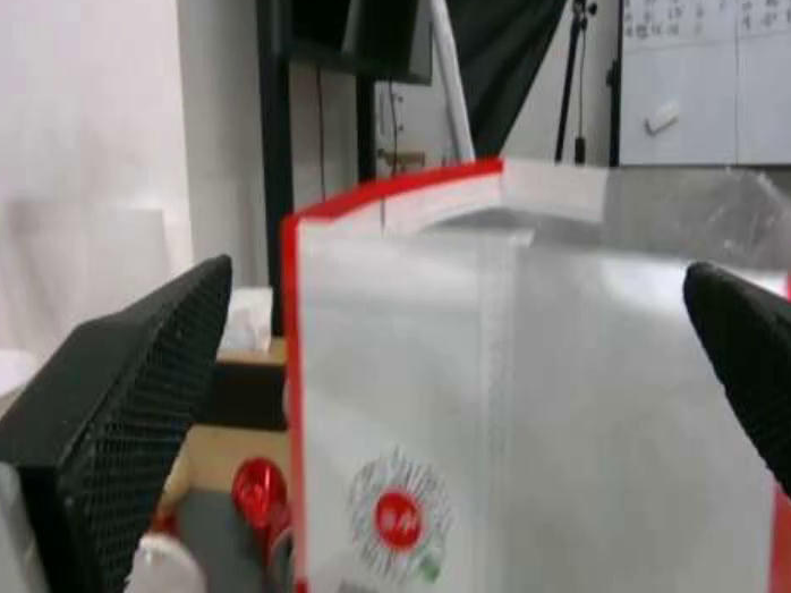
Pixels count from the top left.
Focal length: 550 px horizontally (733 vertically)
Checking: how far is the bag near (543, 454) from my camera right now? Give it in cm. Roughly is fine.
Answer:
20 centimeters
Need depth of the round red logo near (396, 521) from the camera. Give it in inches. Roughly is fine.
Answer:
9 inches
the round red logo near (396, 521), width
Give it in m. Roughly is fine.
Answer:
0.02 meters
